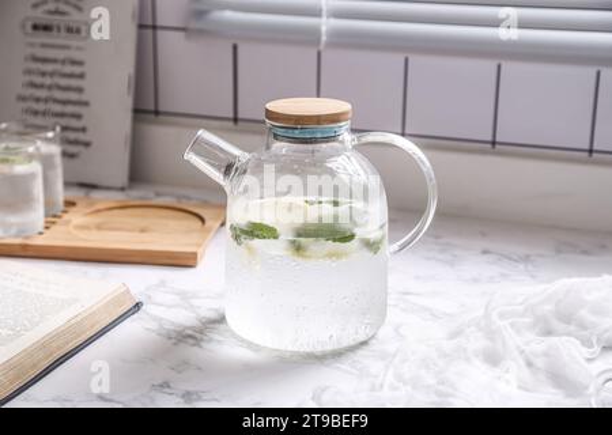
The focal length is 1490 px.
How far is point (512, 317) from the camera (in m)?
1.260
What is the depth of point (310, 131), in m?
1.198
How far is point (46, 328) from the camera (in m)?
1.201
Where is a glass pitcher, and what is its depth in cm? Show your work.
Position in the image: (308, 229)
Endpoints: (299, 98), (313, 351)
Size in the image = √((313 - 299)² + (351 - 98)²) = 253 px
Real size ≈ 20.7 cm
Depth = focal length · real size / size in the image = 1490 · 20.7 / 253 = 121.9 cm
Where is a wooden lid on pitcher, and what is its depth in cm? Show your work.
Position in the image: (308, 112)
Endpoints: (265, 112), (351, 112)
Size in the image = 351 - 265 = 86 px
Real size ≈ 6.9 cm
Depth = focal length · real size / size in the image = 1490 · 6.9 / 86 = 119.5 cm
